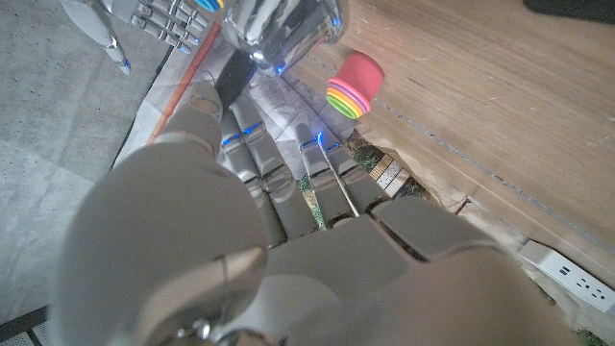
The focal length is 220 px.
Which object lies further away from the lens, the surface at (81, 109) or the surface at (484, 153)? The surface at (81, 109).
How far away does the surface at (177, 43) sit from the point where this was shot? 41.9 centimeters.
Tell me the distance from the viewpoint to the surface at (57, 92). 68.9 centimeters.
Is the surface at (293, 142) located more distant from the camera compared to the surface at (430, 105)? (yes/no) Yes.
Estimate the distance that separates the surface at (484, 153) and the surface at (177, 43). 54.8 centimeters.
